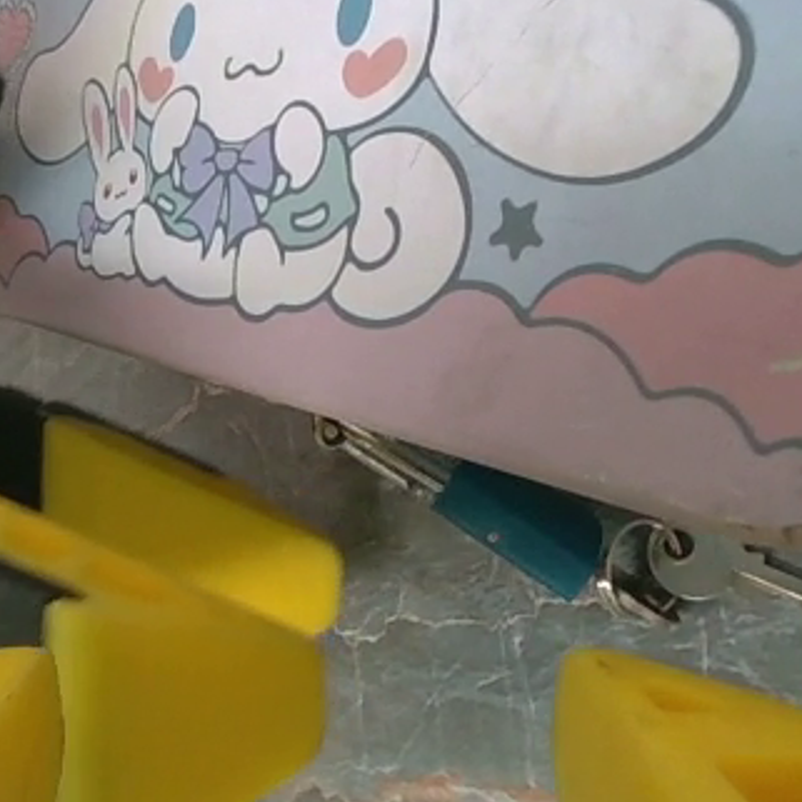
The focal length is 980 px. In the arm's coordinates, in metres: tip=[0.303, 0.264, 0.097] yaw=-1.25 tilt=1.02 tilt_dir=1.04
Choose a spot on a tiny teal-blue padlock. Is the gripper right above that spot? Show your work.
Tiny teal-blue padlock: at (515, 520)
Where the gripper would land: (702, 647)
Error right in the image ≈ -0.016 m
Error up in the image ≈ 0.019 m
Image right, in the arm's axes = (cos(yaw), sin(yaw)) = (cos(-1.25), sin(-1.25)) = (0.315, -0.949)
Image up, in the arm's axes = (-sin(yaw), cos(yaw)) = (0.949, 0.315)
Move = error right × image right + error up × image up = -0.016 × (0.315, -0.949) + 0.019 × (0.949, 0.315) = (0.013, 0.021) m
Target = tip + move = (0.303, 0.264) + (0.013, 0.021) = (0.316, 0.285) m
Distance to move = √(0.013² + 0.021²) = 0.025 m
Lined up (within 0.02 m)? 0.025 ≥ 0.02, so no
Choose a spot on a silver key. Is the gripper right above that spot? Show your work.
Silver key: at (725, 563)
Where the gripper would land: (702, 647)
Error right in the image ≈ 0.006 m
Error up in the image ≈ 0.012 m
Image right, in the arm's axes = (cos(yaw), sin(yaw)) = (cos(-1.25), sin(-1.25)) = (0.315, -0.949)
Image up, in the arm's axes = (-sin(yaw), cos(yaw)) = (0.949, 0.315)
Move = error right × image right + error up × image up = 0.006 × (0.315, -0.949) + 0.012 × (0.949, 0.315) = (0.013, -0.002) m
Target = tip + move = (0.303, 0.264) + (0.013, -0.002) = (0.316, 0.262) m
Distance to move = √(0.013² + (-0.002)²) = 0.013 m
Lined up (within 0.02 m)? 0.013 < 0.02, so yes
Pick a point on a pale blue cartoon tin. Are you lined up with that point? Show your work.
Pale blue cartoon tin: at (570, 86)
Where the gripper would land: (702, 647)
Error right in the image ≈ 0.029 m, ignoring height (the point only appears left of the landing spot because of the viewpoint)
Error up in the image ≈ 0.055 m
Image right, in the arm's axes = (cos(yaw), sin(yaw)) = (cos(-1.25), sin(-1.25)) = (0.315, -0.949)
Image up, in the arm's axes = (-sin(yaw), cos(yaw)) = (0.949, 0.315)
Move = error right × image right + error up × image up = 0.029 × (0.315, -0.949) + 0.055 × (0.949, 0.315) = (0.061, -0.010) m
Target = tip + move = (0.303, 0.264) + (0.061, -0.010) = (0.364, 0.254) m
Distance to move = √(0.061² + (-0.010)²) = 0.062 m
Lined up (within 0.02 m)? 0.062 ≥ 0.02, so no
